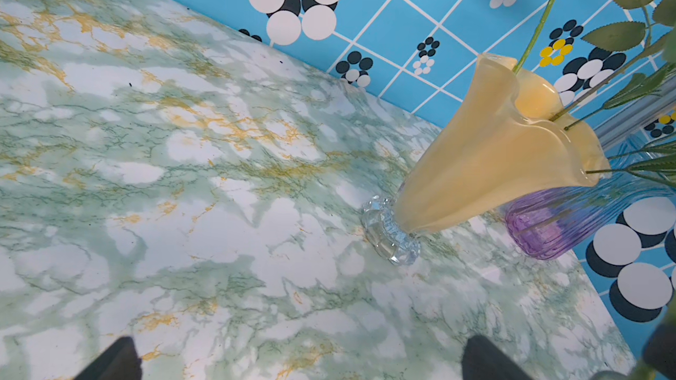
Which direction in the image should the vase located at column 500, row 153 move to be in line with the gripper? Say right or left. Left
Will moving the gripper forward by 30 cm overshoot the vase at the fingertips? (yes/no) Yes
